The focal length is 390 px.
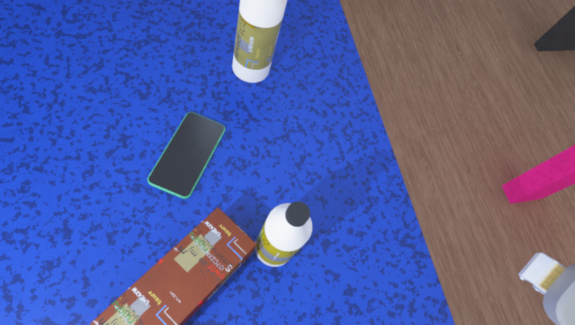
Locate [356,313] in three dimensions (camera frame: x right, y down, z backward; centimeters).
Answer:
(11.1, 24.2, -63.0)

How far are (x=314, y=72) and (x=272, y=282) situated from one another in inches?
17.43

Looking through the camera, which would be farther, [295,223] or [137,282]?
[137,282]

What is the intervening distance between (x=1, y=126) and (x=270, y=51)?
47.0 cm

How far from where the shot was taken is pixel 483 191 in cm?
183.0

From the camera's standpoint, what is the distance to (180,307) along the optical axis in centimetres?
51.8

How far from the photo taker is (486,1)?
2.487 meters

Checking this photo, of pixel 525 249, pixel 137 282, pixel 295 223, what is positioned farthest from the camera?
pixel 525 249

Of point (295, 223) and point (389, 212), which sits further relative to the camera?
point (389, 212)

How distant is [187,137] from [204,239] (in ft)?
0.695

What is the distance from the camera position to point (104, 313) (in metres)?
0.497

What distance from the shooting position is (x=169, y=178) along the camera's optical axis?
65.6cm

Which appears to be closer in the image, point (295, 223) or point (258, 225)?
point (295, 223)

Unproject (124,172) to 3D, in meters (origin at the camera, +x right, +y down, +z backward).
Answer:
(-0.272, 0.018, -0.653)

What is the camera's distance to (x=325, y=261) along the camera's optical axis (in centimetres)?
65.7

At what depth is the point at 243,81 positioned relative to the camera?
2.574 feet

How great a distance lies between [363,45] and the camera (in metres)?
2.091

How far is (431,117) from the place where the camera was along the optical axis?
196.6 centimetres

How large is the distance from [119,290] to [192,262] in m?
0.128

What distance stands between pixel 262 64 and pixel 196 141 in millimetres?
195

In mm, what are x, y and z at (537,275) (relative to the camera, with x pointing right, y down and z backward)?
(218, 99, -342)

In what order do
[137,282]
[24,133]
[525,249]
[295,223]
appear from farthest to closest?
[525,249] > [24,133] > [137,282] > [295,223]

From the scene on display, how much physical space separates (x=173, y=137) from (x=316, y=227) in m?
0.297
